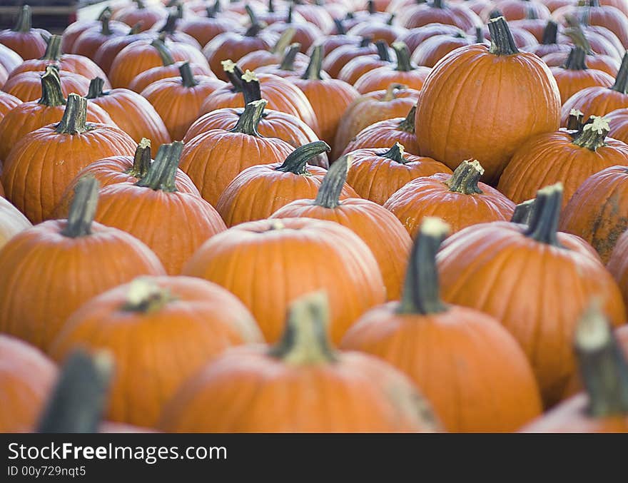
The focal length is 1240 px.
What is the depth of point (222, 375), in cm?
128.5
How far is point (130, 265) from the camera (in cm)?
167.5
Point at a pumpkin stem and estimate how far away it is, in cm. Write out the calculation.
Location: (424, 271)
Edge pixels: (417, 313), (432, 217)
Span in pixels = sqrt((432 - 417)^2 + (313 - 217)^2) = 97 px
True span ≈ 11.2 cm
Distance from the camera = focal length * true span / span in pixels = 1240 * 11.2 / 97 = 143.2 cm
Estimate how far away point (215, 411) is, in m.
1.269
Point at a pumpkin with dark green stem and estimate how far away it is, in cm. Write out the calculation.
Location: (445, 344)
Edge pixels: (402, 295), (518, 427)
Span in pixels = sqrt((518 - 402)^2 + (427 - 295)^2) = 176 px
True span ≈ 20.3 cm
Distance from the camera = focal length * true span / span in pixels = 1240 * 20.3 / 176 = 143.0 cm
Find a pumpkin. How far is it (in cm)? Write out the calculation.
Location: (297, 388)
Edge pixels: (180, 388), (413, 386)
Span in pixels = sqrt((413 - 180)^2 + (388 - 386)^2) = 233 px
True span ≈ 23.8 cm
Distance from the camera = focal length * true span / span in pixels = 1240 * 23.8 / 233 = 126.7 cm
